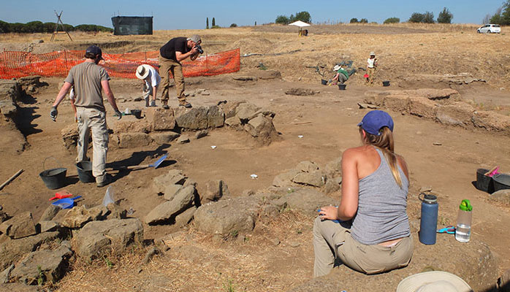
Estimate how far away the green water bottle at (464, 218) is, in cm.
336.5
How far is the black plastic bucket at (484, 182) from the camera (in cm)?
591.4
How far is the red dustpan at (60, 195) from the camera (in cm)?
603.5
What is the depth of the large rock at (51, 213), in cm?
527.3
